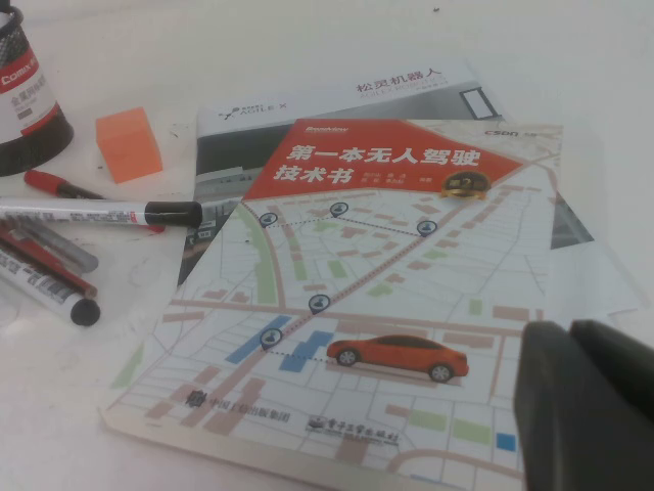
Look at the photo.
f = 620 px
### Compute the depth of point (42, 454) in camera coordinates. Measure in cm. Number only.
27.9

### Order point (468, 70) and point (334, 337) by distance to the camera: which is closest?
point (334, 337)

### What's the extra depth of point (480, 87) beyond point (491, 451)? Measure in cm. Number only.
22.4

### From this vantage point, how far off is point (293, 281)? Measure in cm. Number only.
30.7

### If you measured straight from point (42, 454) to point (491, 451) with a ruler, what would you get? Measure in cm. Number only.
19.4

